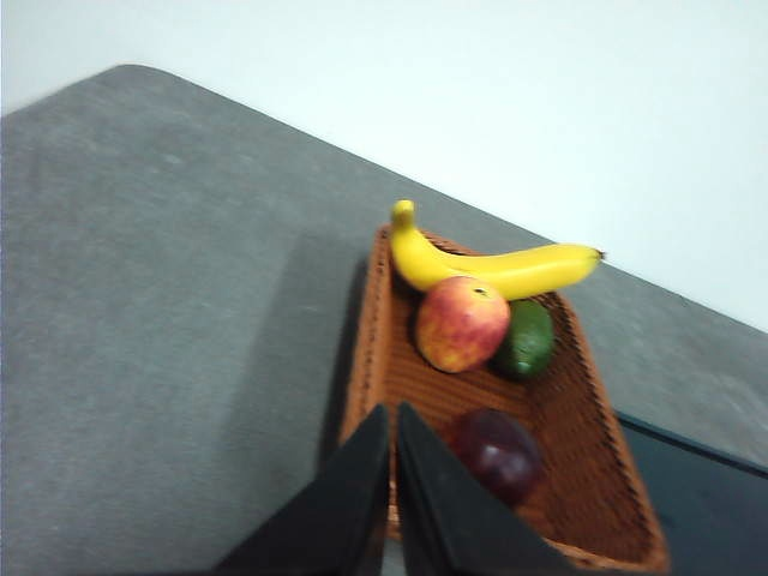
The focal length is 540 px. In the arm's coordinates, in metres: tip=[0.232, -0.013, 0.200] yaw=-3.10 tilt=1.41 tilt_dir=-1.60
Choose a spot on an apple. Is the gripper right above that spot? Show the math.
Apple: at (462, 317)
Where the gripper would land: below the picture
Error right in the picture: about 0.099 m
Error up in the picture: about 0.240 m
Picture right, in the arm's axes = (cos(yaw), sin(yaw)) = (cos(-3.10), sin(-3.10)) = (-0.999, -0.042)
Picture up, in the arm's axes = (-sin(yaw), cos(yaw)) = (0.042, -0.999)
Move = error right * picture right + error up * picture up = 0.099 * (-0.999, -0.042) + 0.240 * (0.042, -0.999) = (-0.089, -0.244) m
New position = tip + move = (0.232, -0.013) + (-0.089, -0.244) = (0.143, -0.257) m
Distance to move = sqrt((-0.089)^2 + (-0.244)^2) = 0.260 m
Lined up (within 0.02 m)? 0.260 >= 0.02, so no
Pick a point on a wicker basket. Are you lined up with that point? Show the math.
Wicker basket: at (591, 509)
Where the gripper would land: below the picture
Error right in the picture: about 0.198 m
Error up in the picture: about 0.136 m
Picture right, in the arm's axes = (cos(yaw), sin(yaw)) = (cos(-3.10), sin(-3.10)) = (-0.999, -0.042)
Picture up, in the arm's axes = (-sin(yaw), cos(yaw)) = (0.042, -0.999)
Move = error right * picture right + error up * picture up = 0.198 * (-0.999, -0.042) + 0.136 * (0.042, -0.999) = (-0.192, -0.144) m
New position = tip + move = (0.232, -0.013) + (-0.192, -0.144) = (0.040, -0.157) m
Distance to move = sqrt((-0.192)^2 + (-0.144)^2) = 0.240 m
Lined up (within 0.02 m)? 0.240 >= 0.02, so no
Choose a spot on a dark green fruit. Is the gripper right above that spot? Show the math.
Dark green fruit: at (523, 354)
Where the gripper would land: below the picture
Error right in the picture: about 0.165 m
Error up in the picture: about 0.253 m
Picture right, in the arm's axes = (cos(yaw), sin(yaw)) = (cos(-3.10), sin(-3.10)) = (-0.999, -0.042)
Picture up, in the arm's axes = (-sin(yaw), cos(yaw)) = (0.042, -0.999)
Move = error right * picture right + error up * picture up = 0.165 * (-0.999, -0.042) + 0.253 * (0.042, -0.999) = (-0.154, -0.260) m
New position = tip + move = (0.232, -0.013) + (-0.154, -0.260) = (0.078, -0.273) m
Distance to move = sqrt((-0.154)^2 + (-0.260)^2) = 0.302 m
Lined up (within 0.02 m)? 0.302 >= 0.02, so no
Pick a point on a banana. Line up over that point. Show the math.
Banana: at (545, 269)
Where the gripper would land: below the picture
Error right in the picture: about 0.174 m
Error up in the picture: about 0.319 m
Picture right, in the arm's axes = (cos(yaw), sin(yaw)) = (cos(-3.10), sin(-3.10)) = (-0.999, -0.042)
Picture up, in the arm's axes = (-sin(yaw), cos(yaw)) = (0.042, -0.999)
Move = error right * picture right + error up * picture up = 0.174 * (-0.999, -0.042) + 0.319 * (0.042, -0.999) = (-0.160, -0.326) m
New position = tip + move = (0.232, -0.013) + (-0.160, -0.326) = (0.072, -0.339) m
Distance to move = sqrt((-0.160)^2 + (-0.326)^2) = 0.363 m
Lined up already (within 0.02 m)? 0.363 >= 0.02, so no
